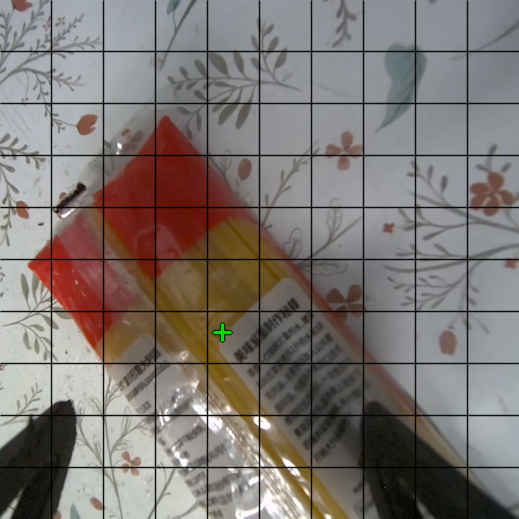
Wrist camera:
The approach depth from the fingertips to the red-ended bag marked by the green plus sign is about 15 mm.
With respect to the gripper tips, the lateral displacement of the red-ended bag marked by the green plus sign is 3 mm to the right.
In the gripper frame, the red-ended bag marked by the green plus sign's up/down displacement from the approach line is 21 mm up.
